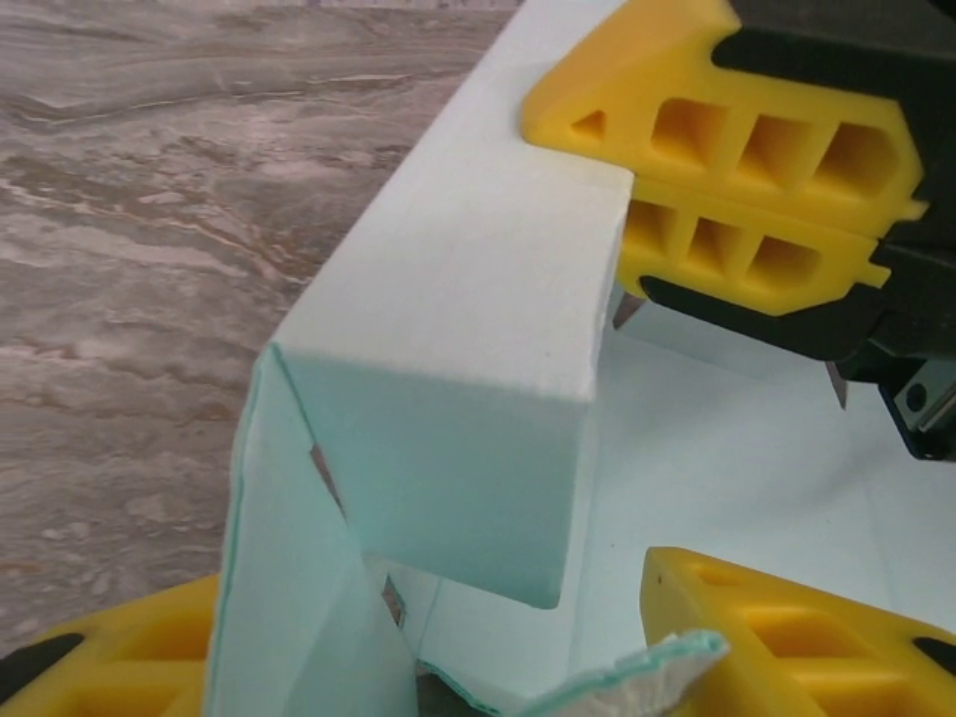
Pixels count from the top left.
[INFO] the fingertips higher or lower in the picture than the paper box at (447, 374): lower
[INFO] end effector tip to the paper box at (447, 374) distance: 43 millimeters
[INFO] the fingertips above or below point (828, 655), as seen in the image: above
